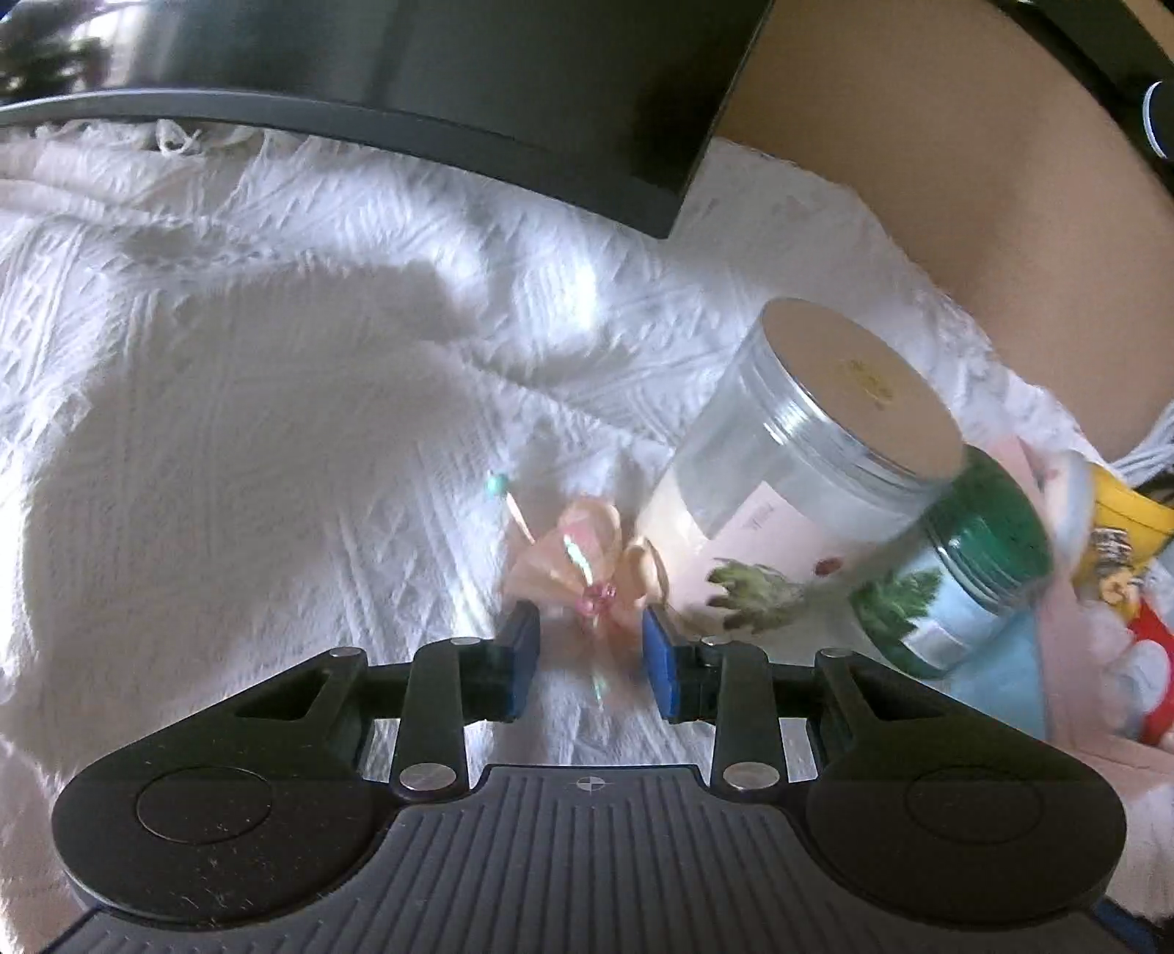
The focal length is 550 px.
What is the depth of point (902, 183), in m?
0.257
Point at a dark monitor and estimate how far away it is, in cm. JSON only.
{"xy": [593, 104], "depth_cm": 15.8}
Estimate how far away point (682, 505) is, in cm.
15.8
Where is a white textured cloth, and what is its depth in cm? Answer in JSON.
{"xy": [275, 356], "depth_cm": 16.7}
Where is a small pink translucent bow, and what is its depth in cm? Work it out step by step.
Location: (580, 564)
Edge pixels: (521, 529), (658, 601)
Size in the image = sqrt((658 - 521)^2 + (601 - 529)^2) = 155 px
Physical size: about 5.1 cm
Depth = focal length * physical size / size in the image = 550 * 5.1 / 155 = 18.1 cm
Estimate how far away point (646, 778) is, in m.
0.060
